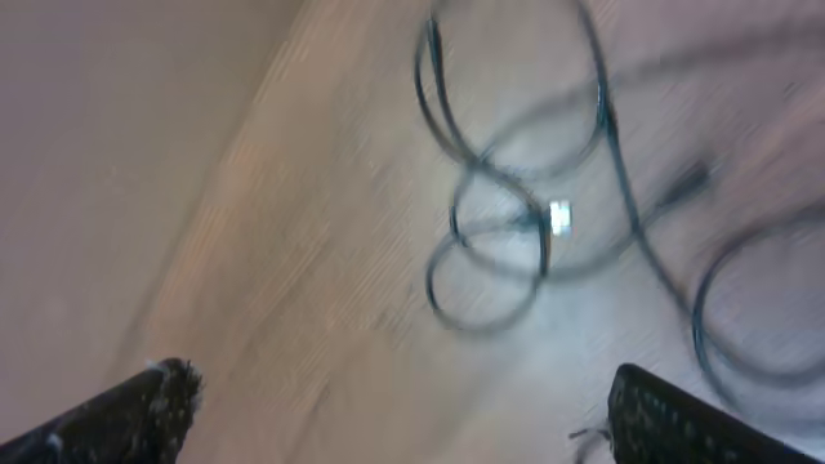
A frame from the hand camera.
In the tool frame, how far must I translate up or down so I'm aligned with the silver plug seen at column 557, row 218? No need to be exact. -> Down: 5 centimetres.
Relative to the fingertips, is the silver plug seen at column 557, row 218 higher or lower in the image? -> Higher.
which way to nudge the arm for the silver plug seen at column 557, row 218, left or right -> Right.
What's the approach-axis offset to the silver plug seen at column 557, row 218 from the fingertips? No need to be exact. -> Around 22 centimetres.
